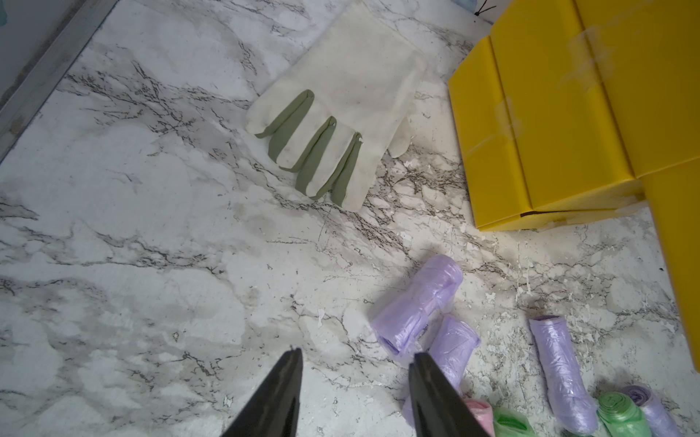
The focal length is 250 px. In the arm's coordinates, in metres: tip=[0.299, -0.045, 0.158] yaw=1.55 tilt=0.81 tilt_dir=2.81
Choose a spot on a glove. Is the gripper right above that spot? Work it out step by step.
Glove: at (353, 87)
Going straight down, the gripper lands at: (307, 326)
Gap right in the image ≈ 0.040 m
Gap up in the image ≈ 0.251 m
Image right, in the arm's axes = (cos(yaw), sin(yaw)) = (cos(1.55), sin(1.55)) = (0.021, 1.000)
Image up, in the arm's axes = (-sin(yaw), cos(yaw)) = (-1.000, 0.021)
Move = gap right · image right + gap up · image up = 0.040 · (0.021, 1.000) + 0.251 · (-1.000, 0.021) = (-0.250, 0.045) m
Target = tip + move = (0.299, -0.045) + (-0.250, 0.045) = (0.049, 0.000) m
Length of the move = √((-0.250)² + 0.045²) = 0.254 m
Lined up (within 0.02 m)? 0.254 ≥ 0.02, so no
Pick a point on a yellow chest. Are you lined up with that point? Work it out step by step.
Yellow chest: at (549, 125)
Going straight down, the gripper lands at: (307, 326)
Gap right in the image ≈ 0.192 m
Gap up in the image ≈ 0.161 m
Image right, in the arm's axes = (cos(yaw), sin(yaw)) = (cos(1.55), sin(1.55)) = (0.021, 1.000)
Image up, in the arm's axes = (-sin(yaw), cos(yaw)) = (-1.000, 0.021)
Move = gap right · image right + gap up · image up = 0.192 · (0.021, 1.000) + 0.161 · (-1.000, 0.021) = (-0.157, 0.195) m
Target = tip + move = (0.299, -0.045) + (-0.157, 0.195) = (0.142, 0.150) m
Length of the move = √((-0.157)² + 0.195²) = 0.250 m
Lined up (within 0.02 m)? 0.250 ≥ 0.02, so no
